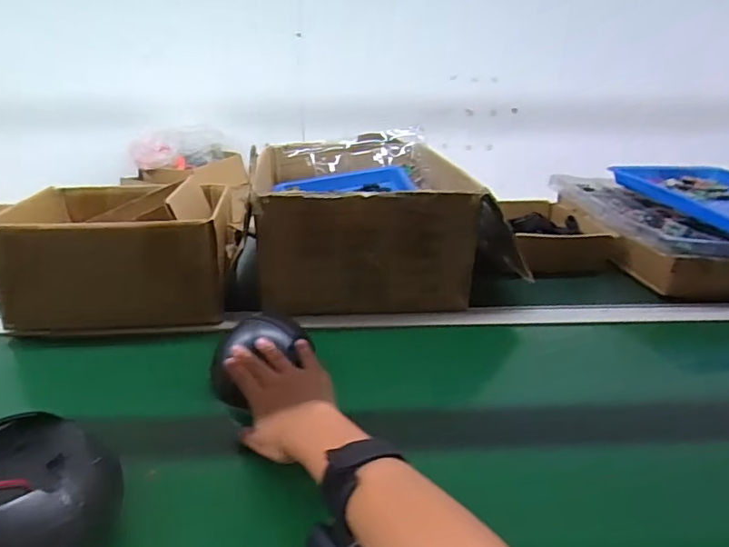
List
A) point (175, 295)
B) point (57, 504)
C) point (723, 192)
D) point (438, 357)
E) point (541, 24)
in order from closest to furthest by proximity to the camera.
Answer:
point (57, 504), point (175, 295), point (438, 357), point (723, 192), point (541, 24)

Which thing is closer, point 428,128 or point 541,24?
point 541,24

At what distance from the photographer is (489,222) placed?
873 millimetres

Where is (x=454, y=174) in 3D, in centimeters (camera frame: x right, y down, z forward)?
(14.2, -15.8, 82.7)

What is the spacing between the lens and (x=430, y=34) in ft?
7.153

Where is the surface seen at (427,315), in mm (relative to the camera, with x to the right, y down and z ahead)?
(92, 62, 769)

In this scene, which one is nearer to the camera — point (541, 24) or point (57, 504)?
point (57, 504)

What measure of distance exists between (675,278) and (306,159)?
66.6cm

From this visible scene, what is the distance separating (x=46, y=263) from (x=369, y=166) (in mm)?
611

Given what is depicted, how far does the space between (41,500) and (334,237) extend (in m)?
0.438

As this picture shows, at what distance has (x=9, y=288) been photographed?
631 mm

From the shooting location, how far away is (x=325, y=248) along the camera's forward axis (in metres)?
0.683

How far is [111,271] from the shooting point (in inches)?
25.54

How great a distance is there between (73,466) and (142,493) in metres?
0.101

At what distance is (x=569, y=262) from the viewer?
93.5 centimetres

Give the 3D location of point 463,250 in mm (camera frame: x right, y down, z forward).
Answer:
(135, -32, 717)

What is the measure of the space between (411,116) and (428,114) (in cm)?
9.9

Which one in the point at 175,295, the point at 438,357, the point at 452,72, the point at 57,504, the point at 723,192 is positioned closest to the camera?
the point at 57,504

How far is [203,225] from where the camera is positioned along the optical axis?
0.637 m

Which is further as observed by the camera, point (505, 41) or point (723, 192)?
point (505, 41)

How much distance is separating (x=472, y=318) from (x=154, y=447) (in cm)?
45.4

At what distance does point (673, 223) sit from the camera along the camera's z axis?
0.855 meters

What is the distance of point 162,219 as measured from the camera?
643 mm
